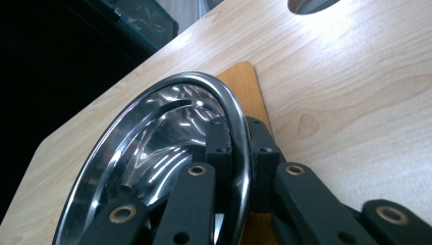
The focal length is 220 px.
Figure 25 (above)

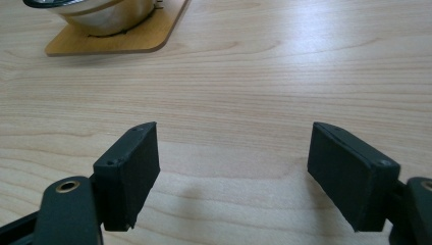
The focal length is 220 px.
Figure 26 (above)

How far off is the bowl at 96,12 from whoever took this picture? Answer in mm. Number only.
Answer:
184
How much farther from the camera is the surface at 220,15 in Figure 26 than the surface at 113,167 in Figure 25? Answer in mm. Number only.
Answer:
34
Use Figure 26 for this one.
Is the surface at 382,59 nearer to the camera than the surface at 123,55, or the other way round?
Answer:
surface at 382,59
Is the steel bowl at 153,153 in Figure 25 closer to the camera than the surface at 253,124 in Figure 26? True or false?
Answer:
false
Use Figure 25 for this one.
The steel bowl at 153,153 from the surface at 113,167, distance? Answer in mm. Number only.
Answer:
33
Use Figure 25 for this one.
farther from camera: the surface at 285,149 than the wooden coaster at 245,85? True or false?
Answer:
false
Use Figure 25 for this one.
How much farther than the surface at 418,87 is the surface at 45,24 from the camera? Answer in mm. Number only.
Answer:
872
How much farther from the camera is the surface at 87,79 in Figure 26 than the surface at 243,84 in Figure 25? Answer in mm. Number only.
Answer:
30
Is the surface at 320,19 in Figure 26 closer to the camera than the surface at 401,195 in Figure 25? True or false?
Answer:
false
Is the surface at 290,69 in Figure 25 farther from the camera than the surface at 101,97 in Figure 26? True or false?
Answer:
false
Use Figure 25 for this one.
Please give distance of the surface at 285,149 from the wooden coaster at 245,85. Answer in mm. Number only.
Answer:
59
